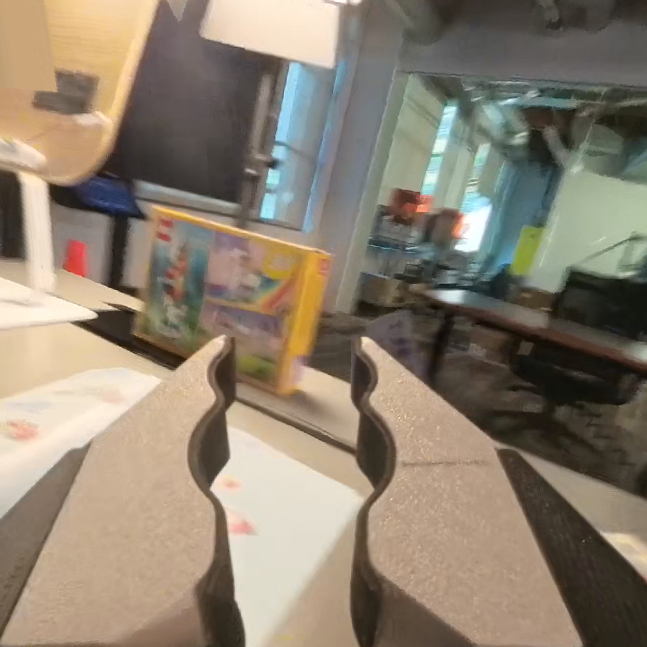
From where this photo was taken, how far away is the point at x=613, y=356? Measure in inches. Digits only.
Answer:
77.9
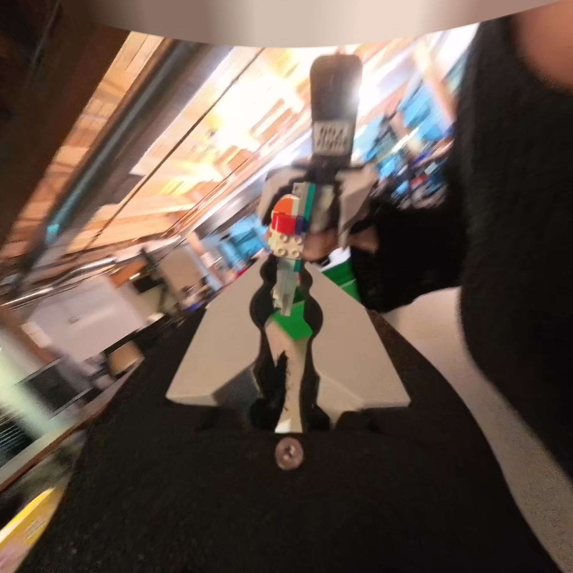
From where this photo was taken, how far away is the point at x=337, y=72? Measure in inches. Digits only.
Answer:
8.0
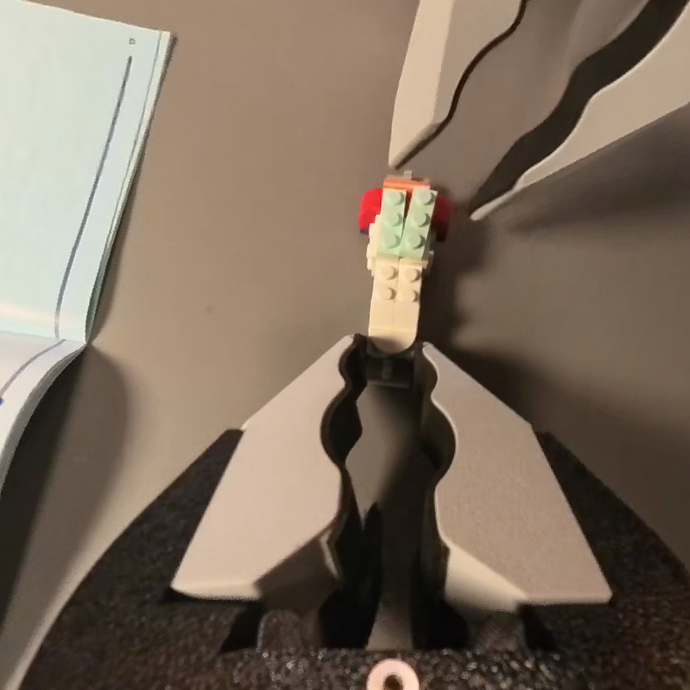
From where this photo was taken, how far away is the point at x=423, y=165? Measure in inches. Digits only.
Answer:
7.1
